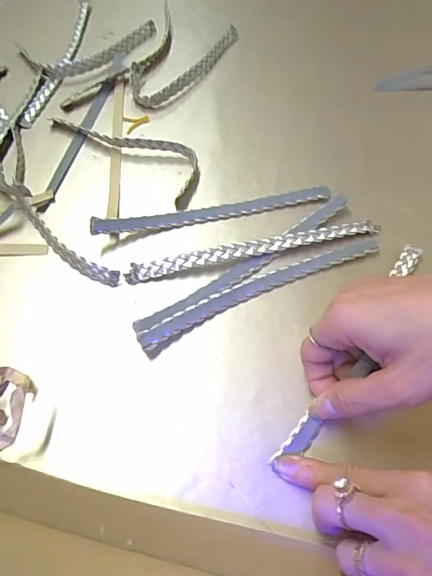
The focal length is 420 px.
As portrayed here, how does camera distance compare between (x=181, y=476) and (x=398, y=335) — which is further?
(x=181, y=476)

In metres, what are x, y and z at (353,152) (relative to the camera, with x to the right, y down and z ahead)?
(0.121, -0.120, 0.371)

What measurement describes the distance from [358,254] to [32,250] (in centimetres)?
24.3

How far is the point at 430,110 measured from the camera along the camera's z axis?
1.294 feet

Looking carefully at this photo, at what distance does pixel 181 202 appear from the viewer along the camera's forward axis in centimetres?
34.0

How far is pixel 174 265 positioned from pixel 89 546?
175mm

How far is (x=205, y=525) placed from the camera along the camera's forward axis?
23.1 centimetres

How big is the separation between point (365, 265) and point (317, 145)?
12.8 centimetres

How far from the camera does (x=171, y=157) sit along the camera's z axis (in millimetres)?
361

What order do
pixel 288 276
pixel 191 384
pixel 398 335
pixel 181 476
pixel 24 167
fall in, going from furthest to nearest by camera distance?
1. pixel 24 167
2. pixel 288 276
3. pixel 191 384
4. pixel 181 476
5. pixel 398 335

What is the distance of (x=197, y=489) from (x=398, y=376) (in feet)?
0.422

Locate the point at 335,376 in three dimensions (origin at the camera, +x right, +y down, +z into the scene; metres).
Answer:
(0.075, 0.055, 0.263)

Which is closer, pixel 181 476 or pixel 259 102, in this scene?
pixel 181 476

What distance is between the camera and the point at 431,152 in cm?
36.6

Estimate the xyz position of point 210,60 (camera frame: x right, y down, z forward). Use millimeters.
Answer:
(-5, -223, 413)

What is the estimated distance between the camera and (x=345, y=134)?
1.267 feet

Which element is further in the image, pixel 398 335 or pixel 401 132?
pixel 401 132

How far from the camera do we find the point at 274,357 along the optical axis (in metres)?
0.281

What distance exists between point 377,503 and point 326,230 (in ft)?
0.630

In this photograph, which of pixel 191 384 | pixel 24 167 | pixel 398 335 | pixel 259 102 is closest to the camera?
pixel 398 335

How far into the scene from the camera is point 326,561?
0.221 metres

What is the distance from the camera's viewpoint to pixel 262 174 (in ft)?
1.163

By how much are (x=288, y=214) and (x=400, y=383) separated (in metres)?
0.170
